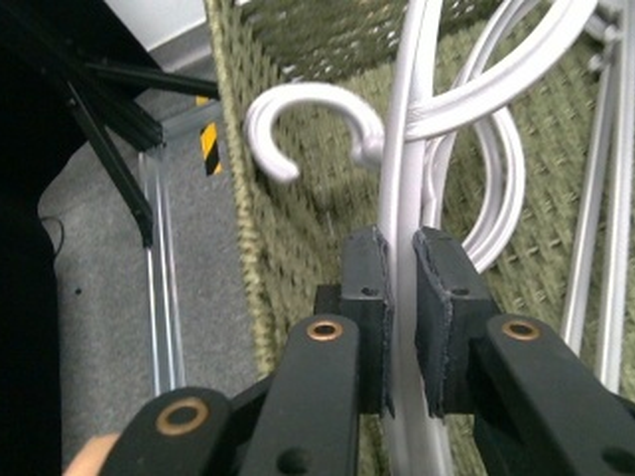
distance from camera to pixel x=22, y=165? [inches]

45.4 inches

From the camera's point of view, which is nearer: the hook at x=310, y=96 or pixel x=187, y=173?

The hook at x=310, y=96

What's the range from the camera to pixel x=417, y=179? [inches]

4.1 inches

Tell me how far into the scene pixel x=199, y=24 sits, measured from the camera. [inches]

51.7 inches

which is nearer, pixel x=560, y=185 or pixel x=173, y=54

Pixel x=560, y=185

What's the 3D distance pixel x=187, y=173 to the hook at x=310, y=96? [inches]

42.4 inches

